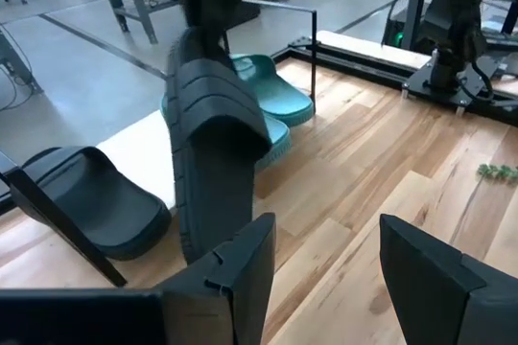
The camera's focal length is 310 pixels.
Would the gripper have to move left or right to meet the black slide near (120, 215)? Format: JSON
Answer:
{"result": "left"}
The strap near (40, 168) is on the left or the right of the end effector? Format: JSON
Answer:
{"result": "left"}
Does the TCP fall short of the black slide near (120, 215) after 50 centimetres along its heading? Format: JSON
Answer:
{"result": false}
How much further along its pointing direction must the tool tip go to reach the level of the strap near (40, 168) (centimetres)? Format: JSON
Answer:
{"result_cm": 22.8}
